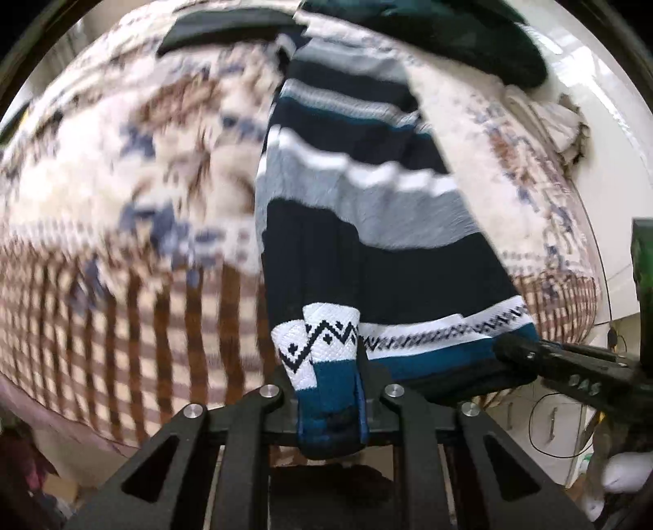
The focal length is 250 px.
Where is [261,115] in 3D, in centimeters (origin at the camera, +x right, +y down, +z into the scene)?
(-8.2, -20.3, 26.4)

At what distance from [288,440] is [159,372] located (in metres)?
0.156

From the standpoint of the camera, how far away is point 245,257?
0.205 meters

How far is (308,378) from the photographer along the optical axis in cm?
8.5

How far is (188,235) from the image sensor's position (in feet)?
0.651

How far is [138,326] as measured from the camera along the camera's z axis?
0.164m

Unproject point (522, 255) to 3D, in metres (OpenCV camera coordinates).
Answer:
(0.300, -0.031, 0.295)

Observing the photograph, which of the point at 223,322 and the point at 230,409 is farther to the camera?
the point at 223,322

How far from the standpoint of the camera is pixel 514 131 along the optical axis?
0.451 m

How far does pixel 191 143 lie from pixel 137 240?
0.419ft

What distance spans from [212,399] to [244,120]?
11.90 inches

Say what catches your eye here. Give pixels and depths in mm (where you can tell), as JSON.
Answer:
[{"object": "striped knit garment", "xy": [359, 212]}, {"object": "dark green cloth", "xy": [469, 36]}, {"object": "cream blanket", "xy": [122, 183], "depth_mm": 191}]

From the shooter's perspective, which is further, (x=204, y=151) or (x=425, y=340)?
(x=204, y=151)

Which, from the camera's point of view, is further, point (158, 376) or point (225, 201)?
point (225, 201)

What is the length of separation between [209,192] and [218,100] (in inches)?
6.55

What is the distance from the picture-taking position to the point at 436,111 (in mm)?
371

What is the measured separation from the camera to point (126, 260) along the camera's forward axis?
176mm

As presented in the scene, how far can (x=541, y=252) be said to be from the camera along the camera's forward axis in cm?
31.8
